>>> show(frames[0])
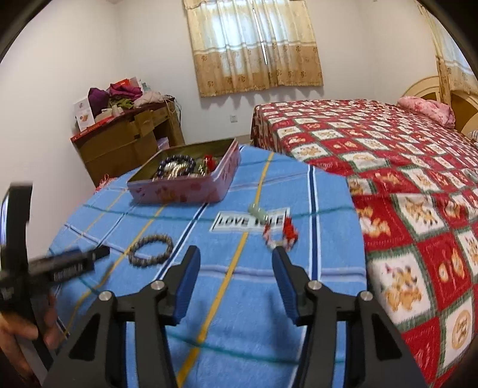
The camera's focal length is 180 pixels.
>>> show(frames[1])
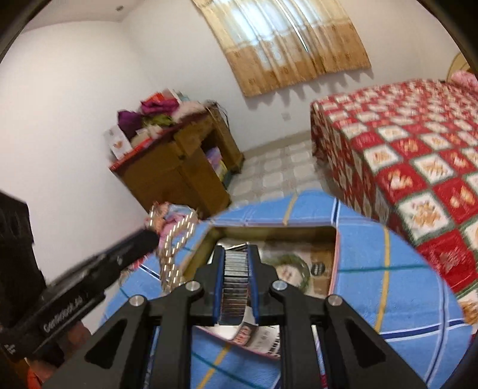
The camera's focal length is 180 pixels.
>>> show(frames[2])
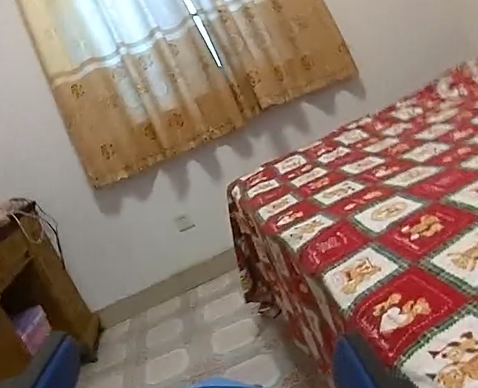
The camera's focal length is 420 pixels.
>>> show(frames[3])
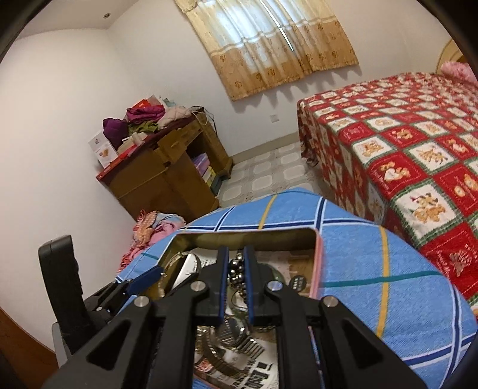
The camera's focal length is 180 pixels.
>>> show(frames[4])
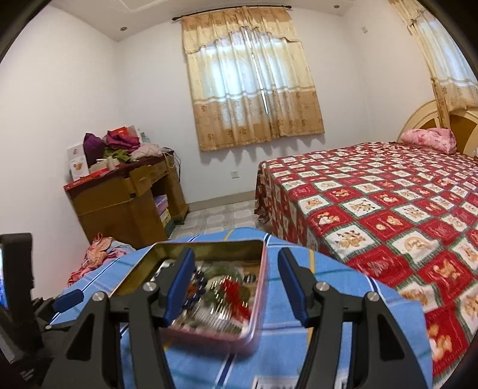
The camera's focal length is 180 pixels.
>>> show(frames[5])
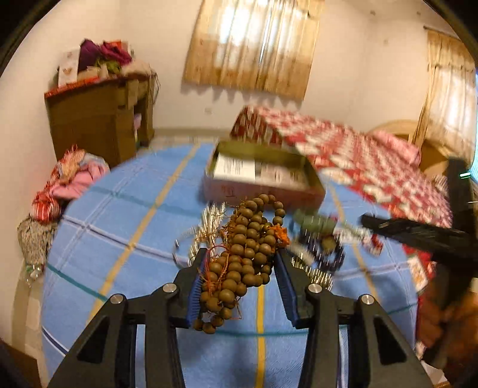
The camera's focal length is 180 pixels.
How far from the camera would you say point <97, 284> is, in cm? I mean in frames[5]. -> 13.4 centimetres.
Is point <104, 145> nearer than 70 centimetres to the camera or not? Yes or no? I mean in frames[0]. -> No.
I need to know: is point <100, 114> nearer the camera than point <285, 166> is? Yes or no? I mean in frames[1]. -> Yes.
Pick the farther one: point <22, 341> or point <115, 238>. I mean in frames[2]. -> Point <115, 238>.
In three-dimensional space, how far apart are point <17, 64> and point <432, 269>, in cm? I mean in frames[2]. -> 209.4 centimetres.
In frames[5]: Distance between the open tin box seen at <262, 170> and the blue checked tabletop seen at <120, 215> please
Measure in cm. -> 28.3 centimetres.
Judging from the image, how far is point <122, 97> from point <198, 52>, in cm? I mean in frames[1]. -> 93.4 centimetres.
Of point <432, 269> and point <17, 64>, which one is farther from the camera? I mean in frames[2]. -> Point <17, 64>.
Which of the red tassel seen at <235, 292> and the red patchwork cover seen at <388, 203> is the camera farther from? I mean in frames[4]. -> The red patchwork cover.
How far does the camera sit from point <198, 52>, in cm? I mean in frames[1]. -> 144.2 centimetres.
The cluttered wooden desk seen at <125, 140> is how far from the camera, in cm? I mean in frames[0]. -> 104.8 centimetres.
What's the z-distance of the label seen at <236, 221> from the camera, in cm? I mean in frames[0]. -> 23.2 centimetres.
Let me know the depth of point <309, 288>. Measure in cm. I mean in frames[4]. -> 7.5 centimetres.
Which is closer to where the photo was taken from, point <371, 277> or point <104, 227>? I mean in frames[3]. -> Point <371, 277>.
